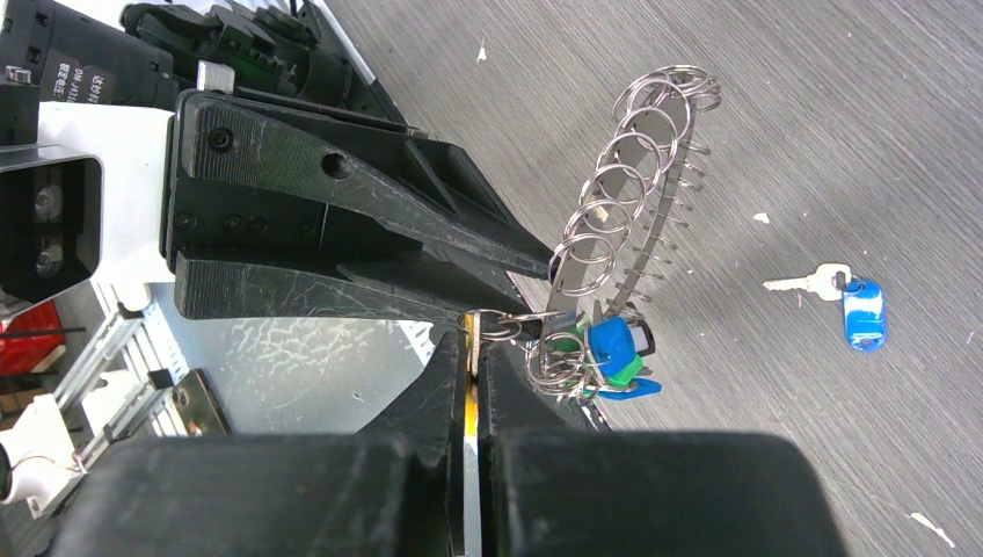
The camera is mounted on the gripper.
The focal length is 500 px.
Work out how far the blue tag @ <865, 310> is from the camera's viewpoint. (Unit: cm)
33.7 centimeters

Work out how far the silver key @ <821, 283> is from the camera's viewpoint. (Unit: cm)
35.0 centimeters

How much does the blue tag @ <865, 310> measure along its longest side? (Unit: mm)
49 millimeters

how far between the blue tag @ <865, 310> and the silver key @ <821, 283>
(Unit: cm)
3.1 centimeters

